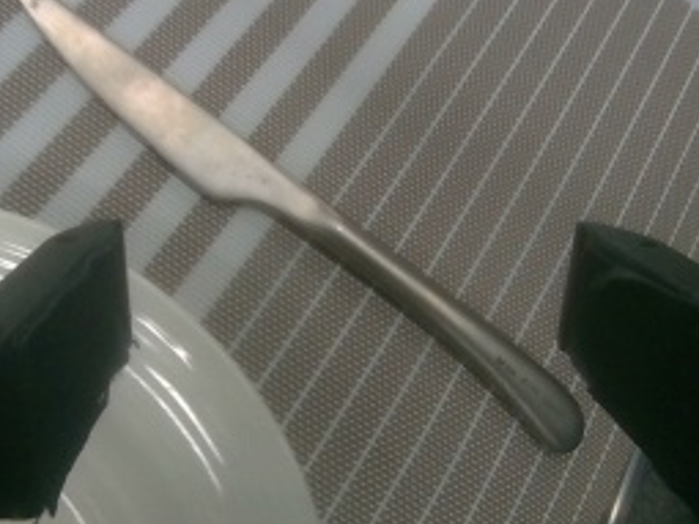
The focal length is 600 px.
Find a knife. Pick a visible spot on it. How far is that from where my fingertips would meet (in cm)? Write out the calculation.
Where the fingertips would meet: at (336, 245), depth: about 11.2 cm
Knife: at (283, 198), depth: about 19.3 cm
Ahead = object depth - fingertip depth = 19.3 - 11.2 = 8.1 cm
Right of the fingertips: about -1.1 cm
Down from the fingertips: about -1.0 cm
Total distance = sqrt(ahead^2 + right^2 + down^2) = sqrt(8.1^2 + (-1.1)^2 + (-1.0)^2) = 8.2 cm
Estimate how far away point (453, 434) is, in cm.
19.0
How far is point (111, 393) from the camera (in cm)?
14.6
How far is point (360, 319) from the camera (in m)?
0.192
